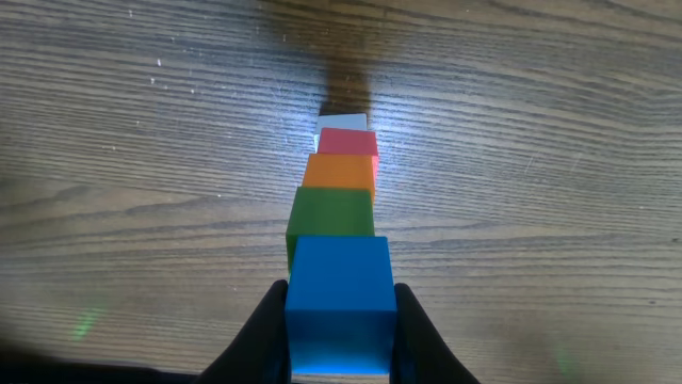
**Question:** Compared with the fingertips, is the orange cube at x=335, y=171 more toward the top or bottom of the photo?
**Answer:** top

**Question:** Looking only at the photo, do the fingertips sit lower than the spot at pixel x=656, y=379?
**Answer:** no

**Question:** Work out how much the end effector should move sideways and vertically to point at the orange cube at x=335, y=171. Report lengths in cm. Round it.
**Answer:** left by 0, then up by 2

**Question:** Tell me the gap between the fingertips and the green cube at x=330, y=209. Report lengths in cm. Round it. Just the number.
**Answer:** 3

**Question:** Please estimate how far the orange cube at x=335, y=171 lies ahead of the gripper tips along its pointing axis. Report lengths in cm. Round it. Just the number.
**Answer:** 4

